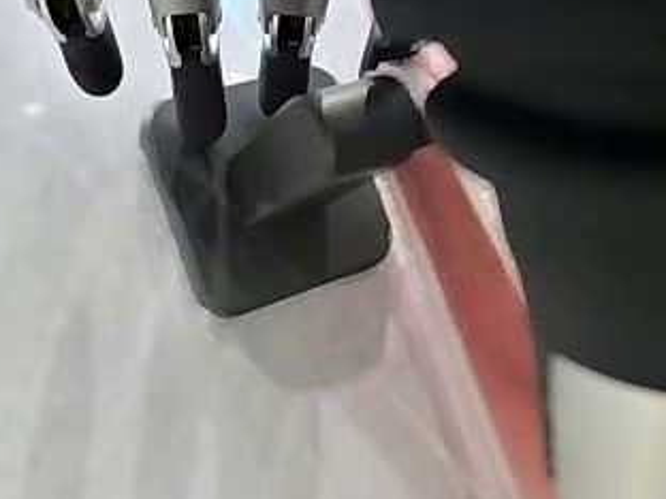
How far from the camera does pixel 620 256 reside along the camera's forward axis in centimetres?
5.2

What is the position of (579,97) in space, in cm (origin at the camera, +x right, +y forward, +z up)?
(1.7, 4.7, 1.0)

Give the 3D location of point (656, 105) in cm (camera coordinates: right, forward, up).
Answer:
(2.1, 4.5, 0.9)

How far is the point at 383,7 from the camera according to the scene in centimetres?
5.3

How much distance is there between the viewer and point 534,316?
0.06 metres

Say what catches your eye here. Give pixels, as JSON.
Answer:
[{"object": "bracket", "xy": [274, 205]}]

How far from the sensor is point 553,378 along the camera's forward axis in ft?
0.22

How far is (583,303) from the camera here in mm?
57

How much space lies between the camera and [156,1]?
15.9 cm

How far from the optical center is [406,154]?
149 mm

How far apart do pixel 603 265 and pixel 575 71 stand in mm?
16

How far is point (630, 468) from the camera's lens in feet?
0.22
